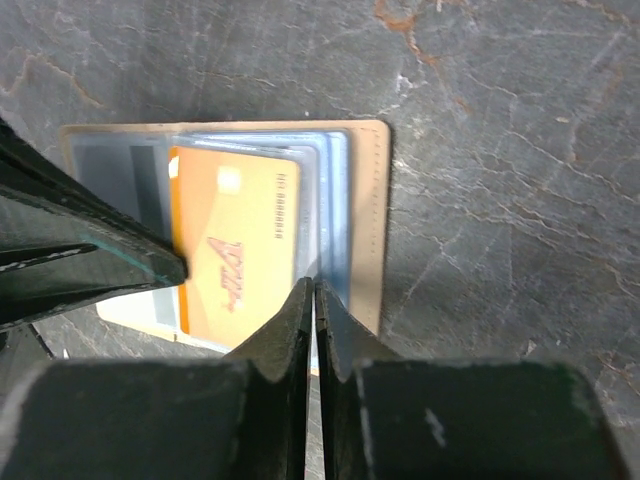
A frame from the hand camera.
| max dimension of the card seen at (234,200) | 8.2 cm. |
